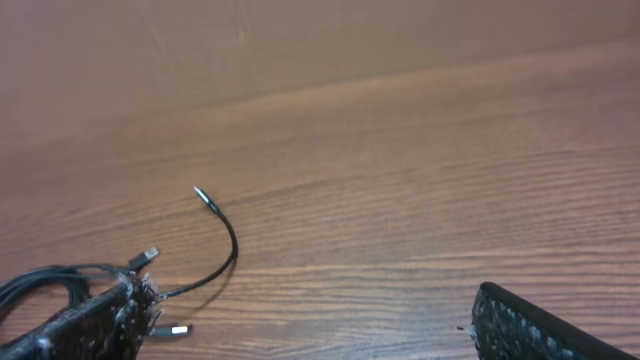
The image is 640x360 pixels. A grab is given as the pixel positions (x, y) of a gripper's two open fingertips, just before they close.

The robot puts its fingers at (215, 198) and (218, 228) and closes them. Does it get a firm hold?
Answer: No

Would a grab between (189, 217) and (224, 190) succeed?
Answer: Yes

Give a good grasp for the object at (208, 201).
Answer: [[202, 216], [223, 201]]

